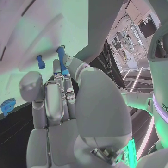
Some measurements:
Prompt: Which of the blue peg at x=61, y=60 and the spot at pixel x=100, y=45 is the camera farther from? Use a full sentence.
Response: Seen from the camera, of the blue peg at x=61, y=60 and the spot at pixel x=100, y=45 the further one is the spot at pixel x=100, y=45.

Prompt: Compared with the spot at pixel x=74, y=26, is the spot at pixel x=48, y=61 farther from the camera?
Response: yep

Prompt: What's the range from the camera to the spot at pixel x=101, y=37? Use a full sentence.
Response: Relative to the camera, the spot at pixel x=101, y=37 sits at a depth of 24.2 cm.

